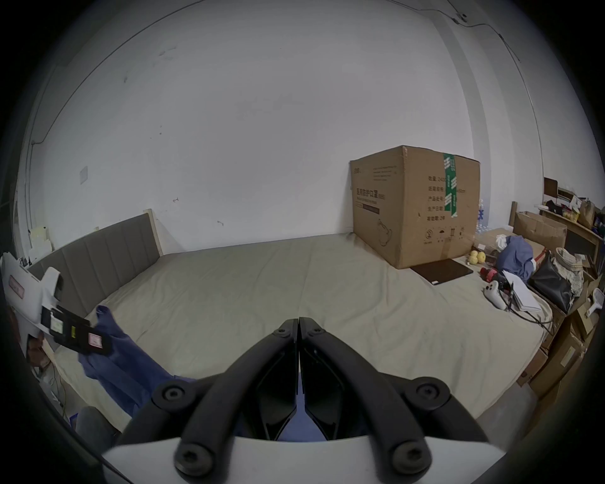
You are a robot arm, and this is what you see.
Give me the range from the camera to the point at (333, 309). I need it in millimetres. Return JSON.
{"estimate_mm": 502}
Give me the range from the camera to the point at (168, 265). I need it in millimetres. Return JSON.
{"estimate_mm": 929}
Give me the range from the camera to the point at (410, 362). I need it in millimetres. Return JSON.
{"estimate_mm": 286}
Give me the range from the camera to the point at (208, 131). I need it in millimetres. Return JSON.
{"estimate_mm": 944}
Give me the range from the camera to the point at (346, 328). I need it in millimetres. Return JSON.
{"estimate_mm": 424}
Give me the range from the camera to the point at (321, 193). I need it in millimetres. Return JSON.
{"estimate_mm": 1150}
